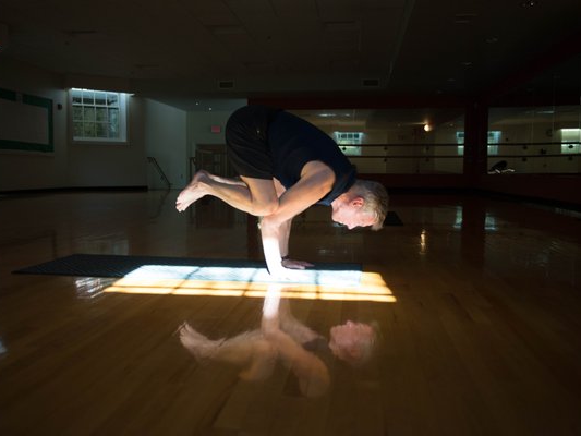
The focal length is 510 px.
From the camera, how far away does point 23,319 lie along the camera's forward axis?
6.21ft

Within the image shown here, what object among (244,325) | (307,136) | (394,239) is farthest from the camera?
(394,239)

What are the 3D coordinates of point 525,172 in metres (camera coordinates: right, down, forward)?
(4.69, -0.90, 10.38)

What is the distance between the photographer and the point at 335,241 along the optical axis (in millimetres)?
4293

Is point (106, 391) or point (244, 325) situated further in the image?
point (244, 325)

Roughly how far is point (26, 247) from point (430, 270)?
284cm

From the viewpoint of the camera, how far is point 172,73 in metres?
12.5

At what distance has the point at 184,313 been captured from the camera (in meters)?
2.03

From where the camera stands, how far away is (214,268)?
2970 mm

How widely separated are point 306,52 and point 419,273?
8.37 metres

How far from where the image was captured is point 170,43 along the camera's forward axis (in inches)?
384

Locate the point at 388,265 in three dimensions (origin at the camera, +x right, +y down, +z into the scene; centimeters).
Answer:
(61, 30, 322)

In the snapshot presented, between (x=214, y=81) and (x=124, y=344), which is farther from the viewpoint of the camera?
(x=214, y=81)

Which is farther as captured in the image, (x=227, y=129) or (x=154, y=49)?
(x=154, y=49)

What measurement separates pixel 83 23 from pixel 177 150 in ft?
28.4

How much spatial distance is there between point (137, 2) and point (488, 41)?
5.45 m

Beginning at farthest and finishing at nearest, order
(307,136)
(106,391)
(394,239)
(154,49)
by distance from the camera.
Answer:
1. (154,49)
2. (394,239)
3. (307,136)
4. (106,391)

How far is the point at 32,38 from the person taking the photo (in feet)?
32.2

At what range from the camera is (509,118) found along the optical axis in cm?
1143

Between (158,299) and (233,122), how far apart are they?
3.08 feet

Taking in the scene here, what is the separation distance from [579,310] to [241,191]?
1.60 meters

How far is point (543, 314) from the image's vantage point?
211 centimetres

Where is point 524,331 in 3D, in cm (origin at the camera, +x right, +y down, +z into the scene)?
(84, 41, 186)
